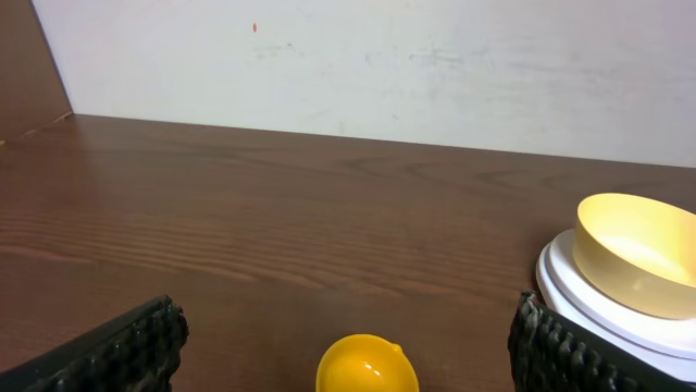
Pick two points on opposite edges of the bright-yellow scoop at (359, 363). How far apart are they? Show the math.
Physical size ≈ 5.9 cm
Edges: (320, 363), (410, 363)
Size in pixels = 410 − 320 = 90 px
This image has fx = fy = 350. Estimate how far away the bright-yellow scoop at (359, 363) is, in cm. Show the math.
Distance = focal length × physical size ÷ size in pixels = 350 × 5.9 ÷ 90 = 22.9 cm
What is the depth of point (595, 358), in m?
0.065
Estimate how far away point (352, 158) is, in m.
0.548
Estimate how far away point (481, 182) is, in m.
0.507
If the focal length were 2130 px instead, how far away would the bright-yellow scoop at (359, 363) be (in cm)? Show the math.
Distance = focal length × physical size ÷ size in pixels = 2130 × 5.9 ÷ 90 = 139.6 cm
